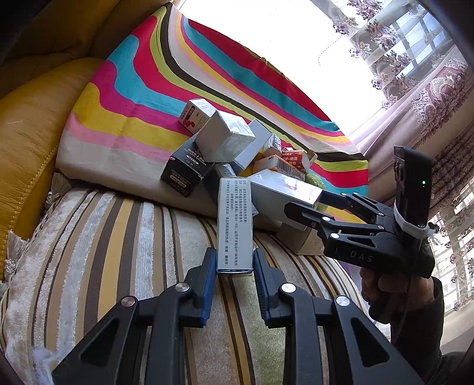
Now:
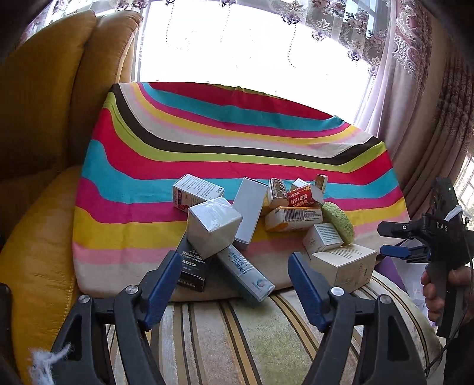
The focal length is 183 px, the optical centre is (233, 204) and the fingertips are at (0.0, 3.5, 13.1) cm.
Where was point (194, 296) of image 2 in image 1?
[177, 200]
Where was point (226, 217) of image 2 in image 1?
[244, 130]
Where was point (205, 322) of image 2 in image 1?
[187, 225]
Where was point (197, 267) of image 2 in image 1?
[198, 165]
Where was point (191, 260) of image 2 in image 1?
[194, 157]
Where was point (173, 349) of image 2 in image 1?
[152, 239]
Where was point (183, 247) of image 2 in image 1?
[189, 146]
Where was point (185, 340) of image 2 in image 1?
[165, 233]
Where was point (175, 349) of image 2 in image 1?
[154, 240]
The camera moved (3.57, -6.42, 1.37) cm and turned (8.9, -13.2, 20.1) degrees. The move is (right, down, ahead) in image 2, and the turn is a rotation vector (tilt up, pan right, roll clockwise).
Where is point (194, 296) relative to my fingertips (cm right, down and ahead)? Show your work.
Same point in image 1: (177, 200)
Lens distortion: too large to triangulate
Depth ~ 18.2 cm
Right of the camera ~ -4.4 cm
Down from the camera ~ 10.3 cm
From the fingertips = (right, down, depth) - fingertips = (-4.4, 10.3, 18.2) - (0.0, 3.5, 13.1) = (-4.4, 6.8, 5.1) cm
Would closing now pinch that exact spot? no
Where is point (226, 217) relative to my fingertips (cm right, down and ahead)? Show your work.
Same point in image 1: (244, 130)
Lens distortion: small
Corrected for the turn = (244, 130) rotated by (-8.9, 13.2, -20.1) degrees = (264, 153)
Shift in y = 153 - 217 = -64 px
Pixels from centre = 153 - 204 = -51 px
Depth = (focal length * move down - pixels from centre * move ahead) / shift = (183 * (-6.42) - (-51) * 1.37) / (-64) = (-1174.86 - (-69.87)) / (-64) = -1104.99 / (-64) = 17.3 cm
Right of the camera = (x - centre x) * depth / focal length = (226 - 233) * 17.3 / 183 = -0.7 cm
Down from the camera = (y - centre y) * depth / focal length = (217 - 204) * 17.3 / 183 = 1.2 cm
From the fingertips = (right, down, depth) - fingertips = (-0.7, 1.2, 17.3) - (0.0, 3.5, 13.1) = (-0.7, -2.3, 4.2) cm
Would closing now pinch that exact spot? no
